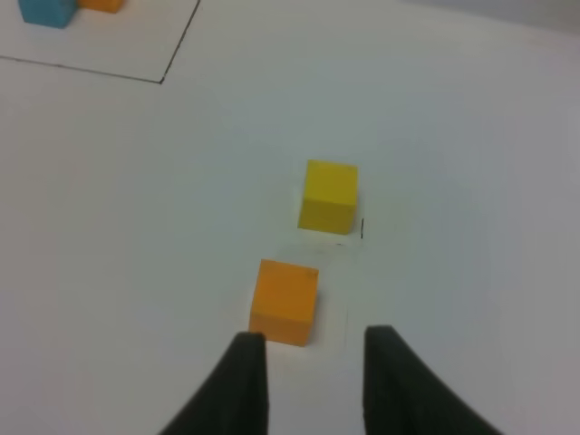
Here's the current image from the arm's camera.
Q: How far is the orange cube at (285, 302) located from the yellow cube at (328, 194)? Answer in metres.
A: 0.097 meters
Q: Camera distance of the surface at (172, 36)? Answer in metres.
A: 0.570 meters
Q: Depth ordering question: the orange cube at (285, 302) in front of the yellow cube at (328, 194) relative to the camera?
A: yes
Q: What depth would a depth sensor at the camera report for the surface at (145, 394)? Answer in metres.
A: 0.343 meters
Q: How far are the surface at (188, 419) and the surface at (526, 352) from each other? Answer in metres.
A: 0.367 meters
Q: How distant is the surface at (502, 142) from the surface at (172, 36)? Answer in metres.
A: 0.345 meters
